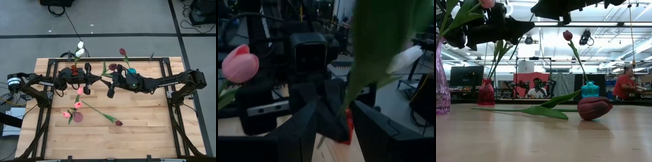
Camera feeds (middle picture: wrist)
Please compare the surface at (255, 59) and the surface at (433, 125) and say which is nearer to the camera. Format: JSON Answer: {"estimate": "surface at (255, 59)"}
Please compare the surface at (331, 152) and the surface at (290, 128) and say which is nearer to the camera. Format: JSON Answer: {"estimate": "surface at (290, 128)"}
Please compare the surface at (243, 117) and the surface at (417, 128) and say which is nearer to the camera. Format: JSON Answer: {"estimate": "surface at (243, 117)"}
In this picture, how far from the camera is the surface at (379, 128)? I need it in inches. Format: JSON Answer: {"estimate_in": 2.6}
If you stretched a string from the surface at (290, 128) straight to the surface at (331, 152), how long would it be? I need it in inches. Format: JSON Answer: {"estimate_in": 15.6}
